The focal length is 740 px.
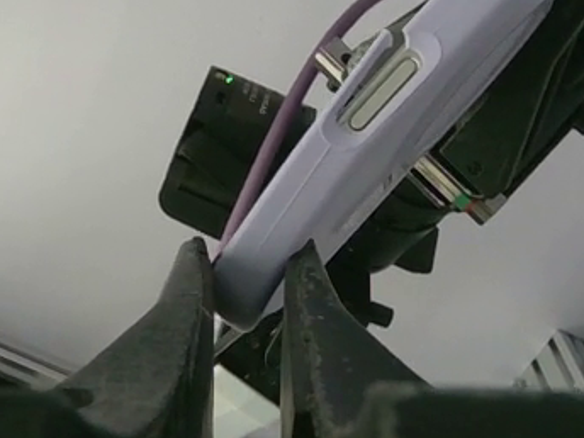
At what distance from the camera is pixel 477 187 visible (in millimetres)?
231

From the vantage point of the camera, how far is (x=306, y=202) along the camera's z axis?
5.41 inches

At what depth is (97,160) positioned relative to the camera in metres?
0.704

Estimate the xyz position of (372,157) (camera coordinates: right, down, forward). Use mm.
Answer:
(15, -12, 138)

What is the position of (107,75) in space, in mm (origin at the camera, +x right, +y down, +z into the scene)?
(-171, -133, 666)

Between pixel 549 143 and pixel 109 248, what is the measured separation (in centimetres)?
55.9

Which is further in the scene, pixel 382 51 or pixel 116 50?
pixel 116 50

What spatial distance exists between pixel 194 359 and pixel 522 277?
700mm

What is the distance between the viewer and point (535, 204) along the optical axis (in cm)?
71.0

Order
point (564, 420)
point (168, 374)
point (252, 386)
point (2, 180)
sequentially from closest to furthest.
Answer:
point (564, 420) → point (168, 374) → point (252, 386) → point (2, 180)

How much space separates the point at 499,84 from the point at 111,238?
23.48 inches

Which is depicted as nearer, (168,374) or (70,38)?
(168,374)

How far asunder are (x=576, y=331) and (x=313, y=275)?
0.708m

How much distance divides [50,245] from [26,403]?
75.4 cm

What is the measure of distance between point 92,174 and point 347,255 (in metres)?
0.442

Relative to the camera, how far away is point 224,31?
0.644m

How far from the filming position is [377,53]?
0.448 feet

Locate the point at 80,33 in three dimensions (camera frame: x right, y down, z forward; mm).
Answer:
(-193, -169, 648)

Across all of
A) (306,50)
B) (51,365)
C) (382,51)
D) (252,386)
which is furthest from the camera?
(51,365)

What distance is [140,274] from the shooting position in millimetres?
761

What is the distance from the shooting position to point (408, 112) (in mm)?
137

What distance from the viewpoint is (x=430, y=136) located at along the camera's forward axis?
156 millimetres

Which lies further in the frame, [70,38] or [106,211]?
[106,211]
